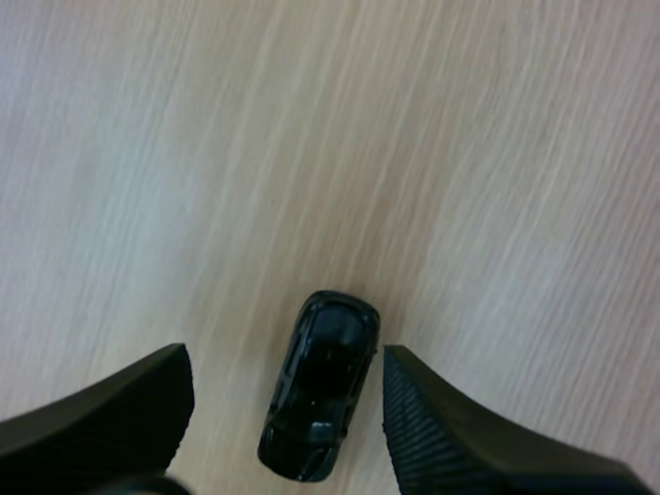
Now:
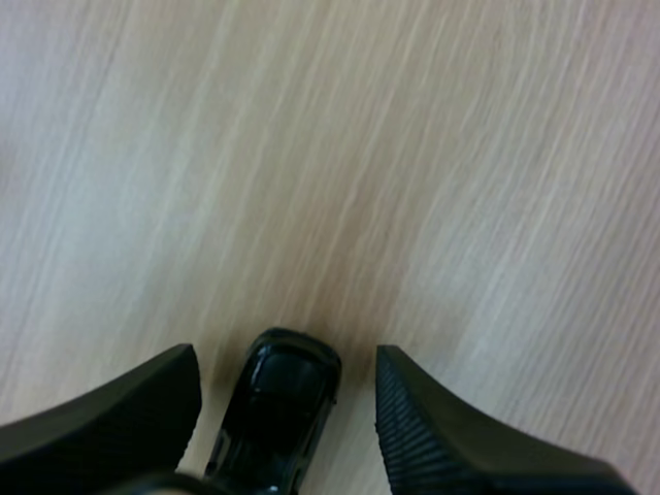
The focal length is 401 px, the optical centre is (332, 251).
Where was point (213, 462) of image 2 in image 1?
[275, 404]
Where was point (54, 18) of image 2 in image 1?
[129, 42]
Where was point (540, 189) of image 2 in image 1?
[547, 162]
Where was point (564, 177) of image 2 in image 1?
[568, 151]
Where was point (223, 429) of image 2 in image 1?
[282, 375]
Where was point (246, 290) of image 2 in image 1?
[295, 261]
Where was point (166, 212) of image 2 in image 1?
[225, 198]
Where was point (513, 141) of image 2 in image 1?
[520, 122]
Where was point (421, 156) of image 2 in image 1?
[440, 139]
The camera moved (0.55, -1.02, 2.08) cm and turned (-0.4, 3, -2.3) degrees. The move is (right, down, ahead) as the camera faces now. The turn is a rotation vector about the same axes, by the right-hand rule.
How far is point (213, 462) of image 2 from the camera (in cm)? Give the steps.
Same point in image 1: (275, 404)
Lens distortion: small
Corrected for the turn = (275, 404) rotated by (0.4, -3, 2.3) degrees = (247, 399)
Shift in y = 399 - 462 = -63 px
Pixels from centre = 399 - 251 = 148 px
Depth = (focal length × move down - pixels from centre × move ahead) / shift = (401 × (-1.02) - 148 × 2.08) / (-63) = (-409.02 - 307.84) / (-63) = -716.86 / (-63) = 11.4 cm
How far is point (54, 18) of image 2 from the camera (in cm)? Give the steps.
Same point in image 1: (129, 42)
Lens distortion: small
Corrected for the turn = (129, 42) rotated by (0.4, -3, 2.3) degrees = (110, 24)
Shift in x = 110 - 54 = 56 px
Pixels from centre = 110 - 332 = -222 px
Depth = (focal length × move right - pixels from centre × move ahead) / shift = (401 × 0.55 - (-222) × 2.08) / 56 = (220.55 - (-461.76)) / 56 = 682.31 / 56 = 12.2 cm
